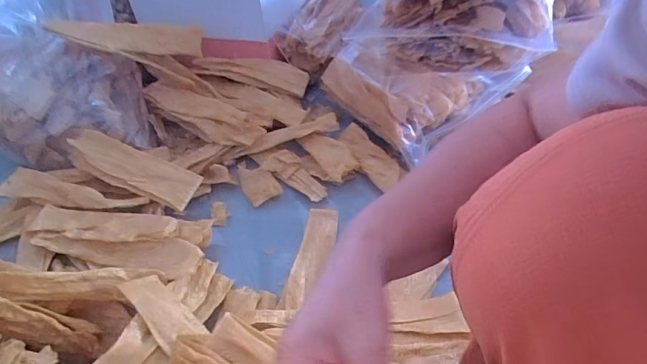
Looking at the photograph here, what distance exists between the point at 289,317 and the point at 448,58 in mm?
608

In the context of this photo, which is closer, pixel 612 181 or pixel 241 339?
pixel 612 181

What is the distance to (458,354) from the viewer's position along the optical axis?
1.844 ft

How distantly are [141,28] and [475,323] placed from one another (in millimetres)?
990

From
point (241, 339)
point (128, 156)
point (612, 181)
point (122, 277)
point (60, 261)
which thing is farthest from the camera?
point (128, 156)

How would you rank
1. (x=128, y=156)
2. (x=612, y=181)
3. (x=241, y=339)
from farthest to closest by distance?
(x=128, y=156), (x=241, y=339), (x=612, y=181)

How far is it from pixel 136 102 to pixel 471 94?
785mm

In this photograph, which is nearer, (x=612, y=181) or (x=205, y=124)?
(x=612, y=181)

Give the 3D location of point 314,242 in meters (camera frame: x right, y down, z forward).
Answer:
(-0.017, 0.113, 0.757)

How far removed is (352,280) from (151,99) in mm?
920

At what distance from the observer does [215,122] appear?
3.070 feet

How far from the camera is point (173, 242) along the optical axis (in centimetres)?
74.1

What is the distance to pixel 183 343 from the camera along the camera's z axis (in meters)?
0.505

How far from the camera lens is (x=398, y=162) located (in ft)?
2.908

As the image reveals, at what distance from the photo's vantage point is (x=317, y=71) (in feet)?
3.673

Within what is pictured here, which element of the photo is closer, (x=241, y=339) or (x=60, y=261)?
(x=241, y=339)

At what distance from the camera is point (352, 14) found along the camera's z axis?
124.8cm

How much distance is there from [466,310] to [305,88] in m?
0.934

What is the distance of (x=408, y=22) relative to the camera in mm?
873

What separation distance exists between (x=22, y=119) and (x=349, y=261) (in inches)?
37.93

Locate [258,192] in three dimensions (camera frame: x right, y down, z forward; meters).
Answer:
(-0.136, 0.022, 0.855)

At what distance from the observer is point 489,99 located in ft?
2.676

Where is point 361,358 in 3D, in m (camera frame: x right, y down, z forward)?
(0.022, 0.102, 0.235)
